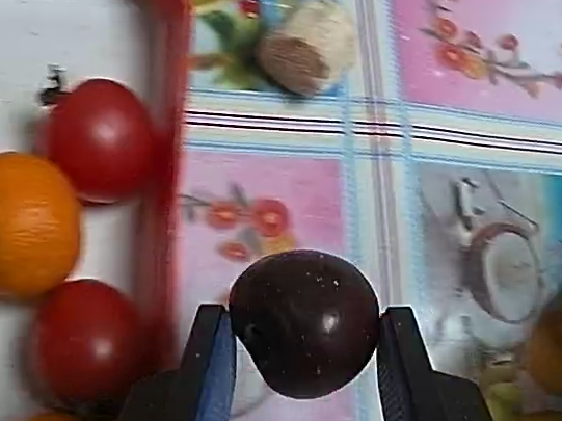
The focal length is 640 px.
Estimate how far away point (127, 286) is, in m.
0.16
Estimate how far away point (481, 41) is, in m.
0.23
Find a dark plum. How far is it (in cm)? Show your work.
Pixel: (305, 324)
Opposite edges: (268, 255), (349, 383)
Size in the image = sqrt((349 - 268)**2 + (383 - 255)**2) = 151 px
True size ~ 2.8 cm
Depth = focal length * true size / size in the image = 640 * 2.8 / 151 = 11.9 cm
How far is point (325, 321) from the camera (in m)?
0.11
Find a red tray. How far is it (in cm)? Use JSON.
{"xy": [174, 38], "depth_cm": 18.0}
